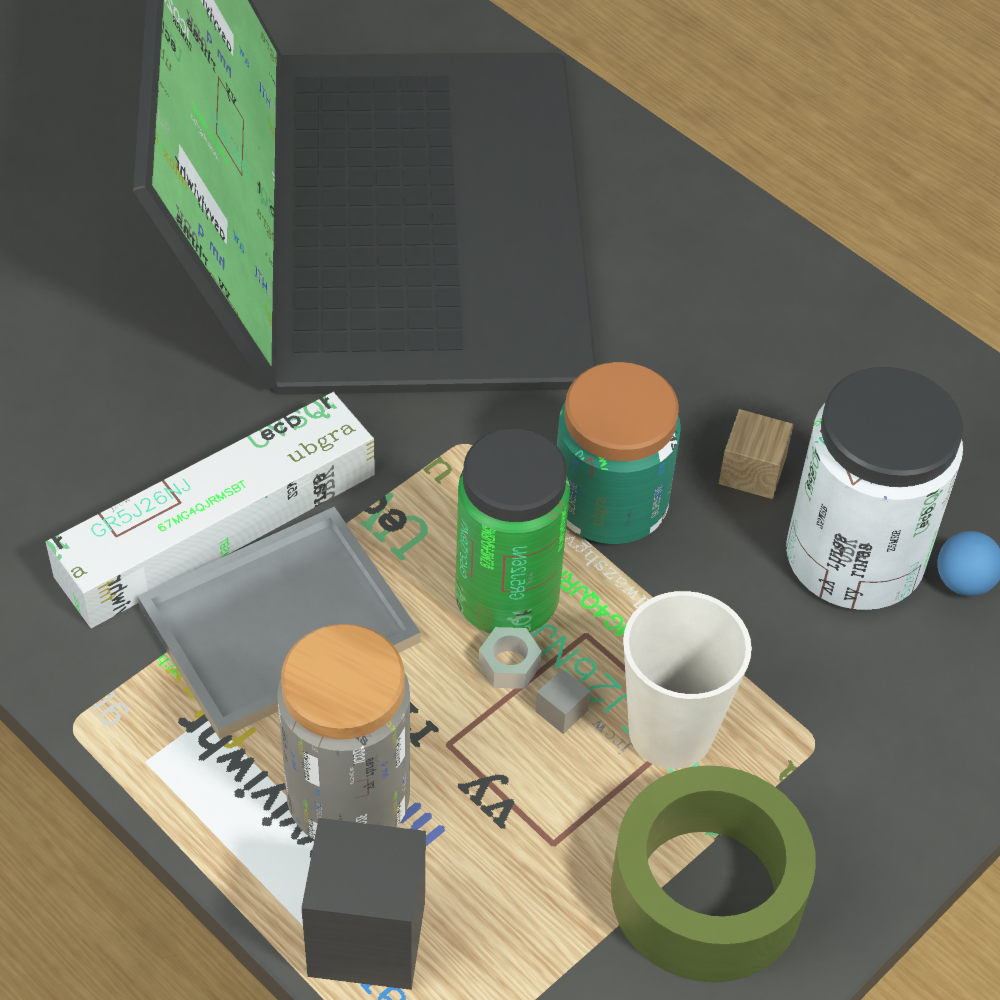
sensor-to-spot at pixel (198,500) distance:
1.32 m.
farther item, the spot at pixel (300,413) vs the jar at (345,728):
The spot at pixel (300,413).
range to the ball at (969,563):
1.32 m.
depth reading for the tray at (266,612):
1.32 m.
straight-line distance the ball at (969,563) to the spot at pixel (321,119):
0.57 m.
